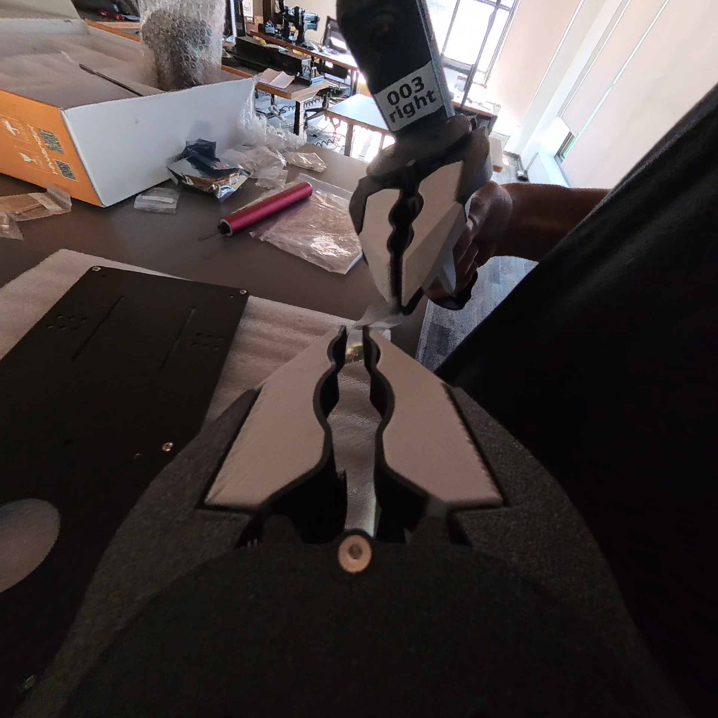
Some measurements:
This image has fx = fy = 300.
Question: What is the depth value of point (x=99, y=174)? [inches]
Answer: 12 inches.

Question: Quick one: point (x=430, y=163) nearer the lens than point (x=668, y=575)? (yes/no)
Answer: No.

Question: Work out how much farther point (x=80, y=508) lies from the camera than point (x=637, y=546) does. [inches]
Answer: 1 inch.

Question: Point (x=674, y=430) closer than 3.5 inches to the lens? (yes/no)
Answer: No.

